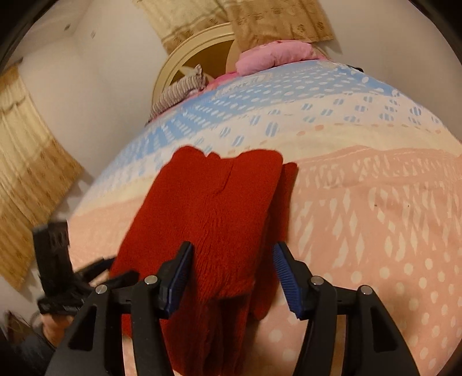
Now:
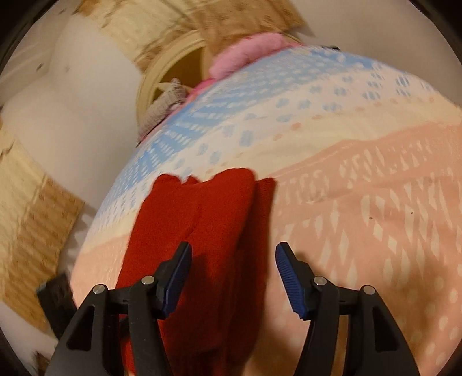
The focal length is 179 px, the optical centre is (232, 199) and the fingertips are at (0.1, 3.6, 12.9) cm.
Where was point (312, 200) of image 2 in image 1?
[329, 186]
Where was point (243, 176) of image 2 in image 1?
[272, 157]
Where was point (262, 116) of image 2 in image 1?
[286, 113]
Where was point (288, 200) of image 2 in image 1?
[308, 183]
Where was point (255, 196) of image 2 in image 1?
[281, 175]
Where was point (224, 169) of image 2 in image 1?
[252, 149]
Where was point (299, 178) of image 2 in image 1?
[318, 168]
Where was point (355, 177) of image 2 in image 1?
[365, 173]
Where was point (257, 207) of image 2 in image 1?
[281, 184]
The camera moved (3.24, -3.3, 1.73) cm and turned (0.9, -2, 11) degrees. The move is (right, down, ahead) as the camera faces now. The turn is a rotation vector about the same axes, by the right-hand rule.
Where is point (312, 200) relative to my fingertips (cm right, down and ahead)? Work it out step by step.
Match in image 1: (329, 186)
Lens distortion: too large to triangulate
Depth ~ 15.1 cm
Right of the camera ~ 7.3 cm
Down from the camera ~ 0.1 cm
From the fingertips = (right, down, depth) - fingertips = (7.3, 0.1, 15.1) - (0.1, 3.6, 12.9) = (7.2, -3.5, 2.2) cm
Between the fingers? no
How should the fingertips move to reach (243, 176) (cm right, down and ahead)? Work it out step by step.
Match in image 1: (272, 157)
Lens distortion: small
Without the rotation = (272, 157) rotated by (-0.9, 2, -11) degrees = (270, 152)
Parallax in x = 270 - 243 = 27 px
Pixels from centre = 270 - 232 = 38 px
Depth = (focal length * move right - pixels from centre * move ahead) / parallax = (179 * 3.24 - 38 * 1.73) / 27 = (579.96 - 65.74) / 27 = 514.22 / 27 = 19.0 cm
Right of the camera = (x - centre x) * depth / focal length = (243 - 232) * 19.0 / 179 = 1.2 cm
Down from the camera = (y - centre y) * depth / focal length = (176 - 199) * 19.0 / 179 = -2.4 cm
From the fingertips = (right, down, depth) - fingertips = (1.2, -2.4, 19.0) - (0.1, 3.6, 12.9) = (1.1, -6.0, 6.1) cm
Between the fingers? no
